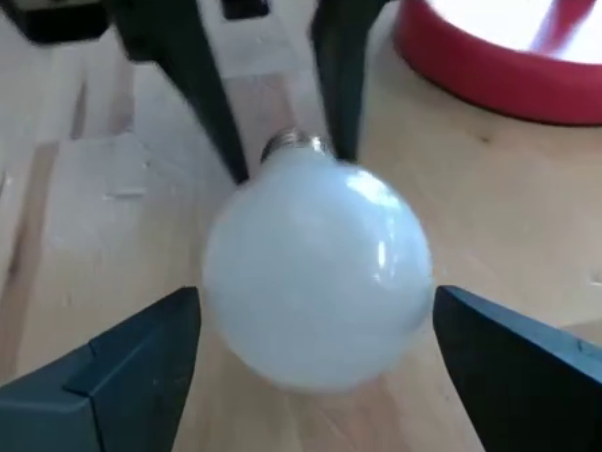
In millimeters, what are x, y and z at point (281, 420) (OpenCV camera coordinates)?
(-5, 53, 118)

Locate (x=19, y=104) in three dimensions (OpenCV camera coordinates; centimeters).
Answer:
(-13.9, -6.0, 20.5)

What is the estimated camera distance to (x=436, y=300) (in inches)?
4.19

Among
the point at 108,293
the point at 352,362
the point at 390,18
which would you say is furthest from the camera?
the point at 390,18

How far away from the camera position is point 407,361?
13.1 centimetres

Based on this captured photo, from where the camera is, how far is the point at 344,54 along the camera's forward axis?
0.459 ft

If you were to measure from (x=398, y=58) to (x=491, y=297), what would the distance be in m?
0.15

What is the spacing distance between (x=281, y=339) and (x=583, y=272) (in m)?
0.12

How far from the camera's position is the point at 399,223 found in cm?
10.4

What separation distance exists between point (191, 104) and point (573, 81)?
0.551 ft

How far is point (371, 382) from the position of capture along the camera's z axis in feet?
0.41

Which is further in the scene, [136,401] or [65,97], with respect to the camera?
[65,97]

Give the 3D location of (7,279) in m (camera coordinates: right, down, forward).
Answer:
(-0.101, 0.018, 0.142)

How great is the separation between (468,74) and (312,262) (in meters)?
0.16

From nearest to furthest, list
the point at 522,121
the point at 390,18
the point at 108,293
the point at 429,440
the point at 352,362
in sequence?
the point at 352,362 → the point at 429,440 → the point at 108,293 → the point at 522,121 → the point at 390,18

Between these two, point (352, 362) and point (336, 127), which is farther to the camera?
point (336, 127)

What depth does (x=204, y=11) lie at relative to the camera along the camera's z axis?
0.27 meters

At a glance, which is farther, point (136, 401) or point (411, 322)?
point (411, 322)

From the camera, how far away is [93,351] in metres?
0.07

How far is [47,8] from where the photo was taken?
0.14 m

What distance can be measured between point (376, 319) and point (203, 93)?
0.277ft

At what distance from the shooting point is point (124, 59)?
233 mm

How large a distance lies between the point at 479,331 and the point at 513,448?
0.02 metres
